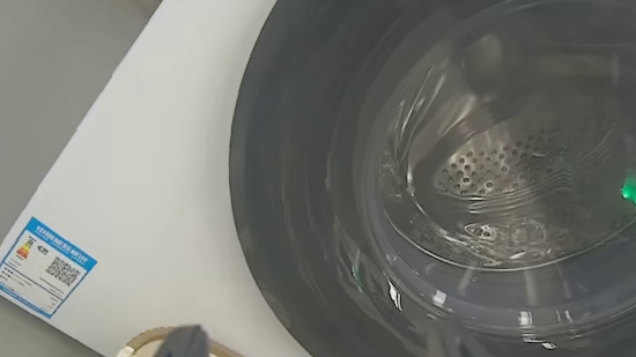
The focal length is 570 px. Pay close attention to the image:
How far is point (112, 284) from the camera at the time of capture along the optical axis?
1.737 ft

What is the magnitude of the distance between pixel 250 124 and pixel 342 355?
0.229 m

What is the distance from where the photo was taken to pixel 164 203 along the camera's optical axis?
481 mm

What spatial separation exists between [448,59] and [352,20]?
0.299 ft

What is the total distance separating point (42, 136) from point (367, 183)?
1.683 feet

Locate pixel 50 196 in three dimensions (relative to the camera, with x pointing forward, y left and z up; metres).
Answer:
(0.490, 0.227, -0.017)

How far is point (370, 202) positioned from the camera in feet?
1.557

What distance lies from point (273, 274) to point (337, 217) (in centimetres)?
7.2

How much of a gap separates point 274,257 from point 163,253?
11.3 centimetres

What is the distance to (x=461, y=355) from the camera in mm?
97

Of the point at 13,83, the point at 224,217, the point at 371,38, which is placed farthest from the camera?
the point at 13,83

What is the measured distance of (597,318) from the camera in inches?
19.44

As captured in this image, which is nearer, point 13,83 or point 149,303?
point 149,303

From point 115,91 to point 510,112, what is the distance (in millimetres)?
309

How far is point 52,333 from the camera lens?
58.4cm

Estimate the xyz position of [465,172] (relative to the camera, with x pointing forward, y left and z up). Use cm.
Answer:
(50.1, -12.7, 0.4)

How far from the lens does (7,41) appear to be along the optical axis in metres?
0.838

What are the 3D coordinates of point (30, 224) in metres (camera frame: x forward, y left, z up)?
(0.504, 0.252, -0.042)

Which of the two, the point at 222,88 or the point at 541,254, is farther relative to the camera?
the point at 541,254

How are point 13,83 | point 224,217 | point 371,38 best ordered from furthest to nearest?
point 13,83 > point 224,217 > point 371,38

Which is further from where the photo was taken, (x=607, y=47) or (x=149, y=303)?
(x=149, y=303)

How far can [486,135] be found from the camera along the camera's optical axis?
0.484 m

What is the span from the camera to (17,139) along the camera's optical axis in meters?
0.740
